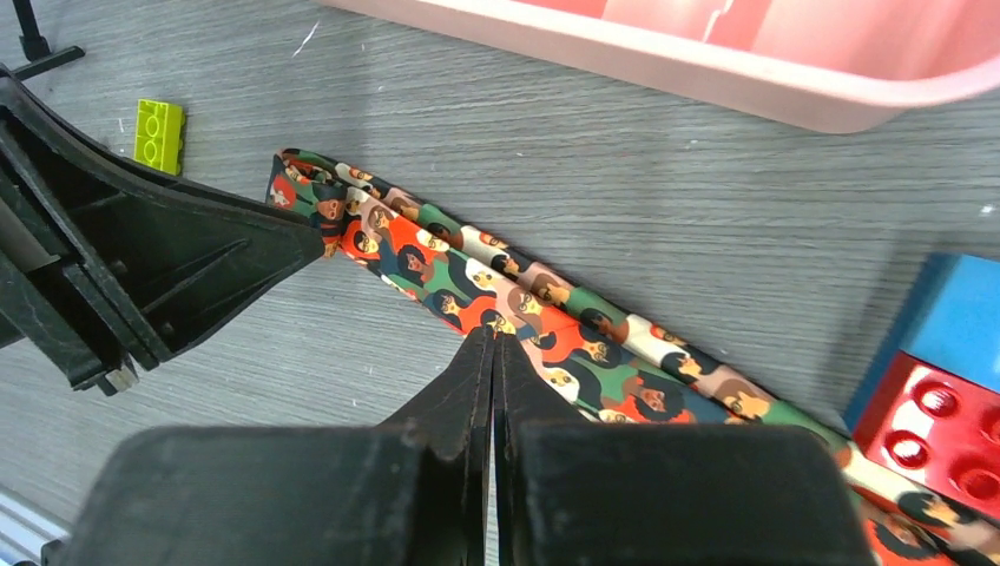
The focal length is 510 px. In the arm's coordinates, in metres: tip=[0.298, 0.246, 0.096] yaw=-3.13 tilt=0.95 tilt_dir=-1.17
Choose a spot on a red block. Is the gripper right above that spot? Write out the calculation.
Red block: at (928, 425)
Going straight down, the gripper lands at: (572, 321)
Offset right in the picture: about 0.112 m
Offset up in the picture: about -0.020 m
Picture right, in the arm's axes = (cos(yaw), sin(yaw)) = (cos(-3.13), sin(-3.13)) = (-1.000, -0.012)
Picture up, in the arm's axes = (-sin(yaw), cos(yaw)) = (0.012, -1.000)
Move = offset right * picture right + offset up * picture up = 0.112 * (-1.000, -0.012) + (-0.020) * (0.012, -1.000) = (-0.112, 0.019) m
Target = tip + move = (0.298, 0.246) + (-0.112, 0.019) = (0.186, 0.265) m
Distance to move = sqrt((-0.112)^2 + 0.019^2) = 0.114 m
Lined up (within 0.02 m)? 0.114 >= 0.02, so no
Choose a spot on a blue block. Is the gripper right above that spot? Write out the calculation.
Blue block: at (946, 327)
Going straight down, the gripper lands at: (572, 321)
Offset right in the picture: about 0.116 m
Offset up in the picture: about 0.007 m
Picture right, in the arm's axes = (cos(yaw), sin(yaw)) = (cos(-3.13), sin(-3.13)) = (-1.000, -0.012)
Picture up, in the arm's axes = (-sin(yaw), cos(yaw)) = (0.012, -1.000)
Move = offset right * picture right + offset up * picture up = 0.116 * (-1.000, -0.012) + 0.007 * (0.012, -1.000) = (-0.116, -0.008) m
Target = tip + move = (0.298, 0.246) + (-0.116, -0.008) = (0.182, 0.238) m
Distance to move = sqrt((-0.116)^2 + (-0.008)^2) = 0.116 m
Lined up (within 0.02 m)? 0.116 >= 0.02, so no
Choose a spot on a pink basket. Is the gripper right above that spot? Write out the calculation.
Pink basket: at (880, 61)
Going straight down, the gripper lands at: (572, 321)
Offset right in the picture: about 0.103 m
Offset up in the picture: about 0.092 m
Picture right, in the arm's axes = (cos(yaw), sin(yaw)) = (cos(-3.13), sin(-3.13)) = (-1.000, -0.012)
Picture up, in the arm's axes = (-sin(yaw), cos(yaw)) = (0.012, -1.000)
Move = offset right * picture right + offset up * picture up = 0.103 * (-1.000, -0.012) + 0.092 * (0.012, -1.000) = (-0.102, -0.093) m
Target = tip + move = (0.298, 0.246) + (-0.102, -0.093) = (0.196, 0.153) m
Distance to move = sqrt((-0.102)^2 + (-0.093)^2) = 0.138 m
Lined up (within 0.02 m)? 0.138 >= 0.02, so no
